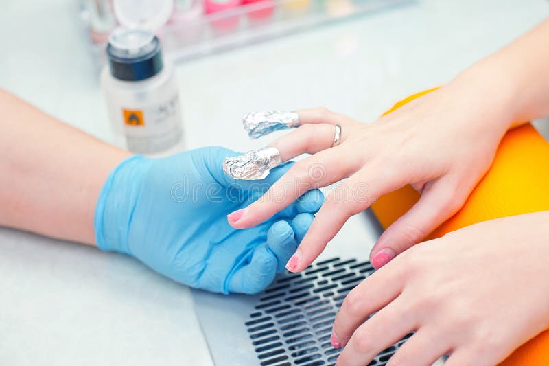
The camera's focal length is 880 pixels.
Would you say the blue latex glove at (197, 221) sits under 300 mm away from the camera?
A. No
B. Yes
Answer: A.
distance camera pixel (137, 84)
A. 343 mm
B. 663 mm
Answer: B.
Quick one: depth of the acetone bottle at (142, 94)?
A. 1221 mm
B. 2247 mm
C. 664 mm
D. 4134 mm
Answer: C.
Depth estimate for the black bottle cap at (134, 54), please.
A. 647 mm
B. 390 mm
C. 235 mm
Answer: A.
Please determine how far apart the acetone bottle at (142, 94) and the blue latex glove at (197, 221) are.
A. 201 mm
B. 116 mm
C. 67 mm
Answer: B.
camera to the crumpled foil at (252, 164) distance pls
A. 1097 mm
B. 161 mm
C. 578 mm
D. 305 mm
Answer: C.
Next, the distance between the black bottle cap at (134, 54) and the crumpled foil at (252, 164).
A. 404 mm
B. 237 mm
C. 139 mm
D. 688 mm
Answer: C.
